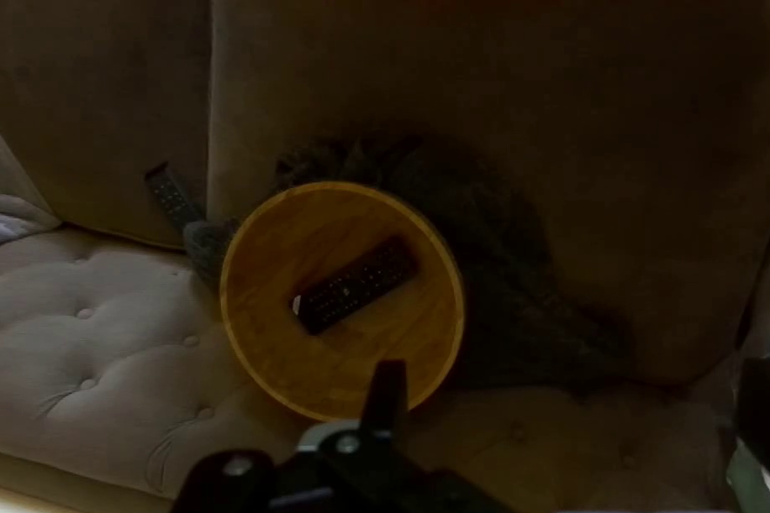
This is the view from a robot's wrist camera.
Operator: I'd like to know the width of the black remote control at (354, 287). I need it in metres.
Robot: Roughly 0.057 m.
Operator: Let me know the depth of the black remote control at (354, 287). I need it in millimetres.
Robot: Maybe 778 mm.
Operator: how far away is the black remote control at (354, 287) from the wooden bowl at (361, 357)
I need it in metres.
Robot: Roughly 0.093 m in a straight line.
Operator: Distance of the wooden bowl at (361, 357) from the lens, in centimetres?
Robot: It's 80.1 cm away.
